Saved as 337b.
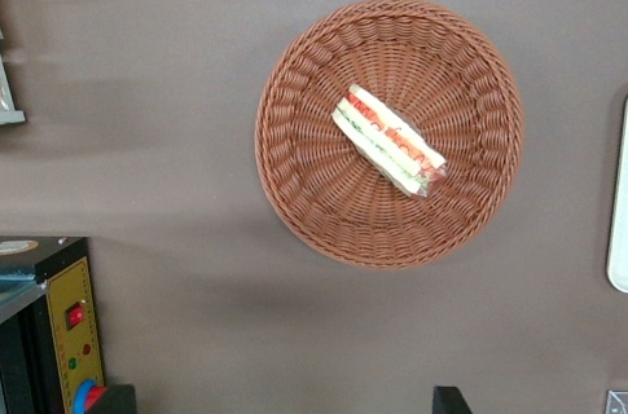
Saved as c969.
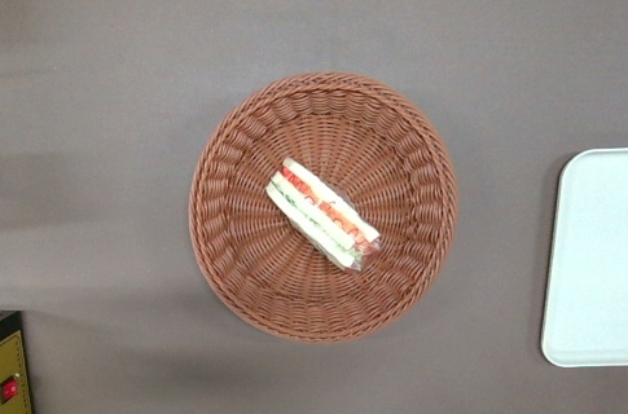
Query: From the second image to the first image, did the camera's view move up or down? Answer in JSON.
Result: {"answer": "down"}
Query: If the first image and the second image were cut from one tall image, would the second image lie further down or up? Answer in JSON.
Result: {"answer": "up"}
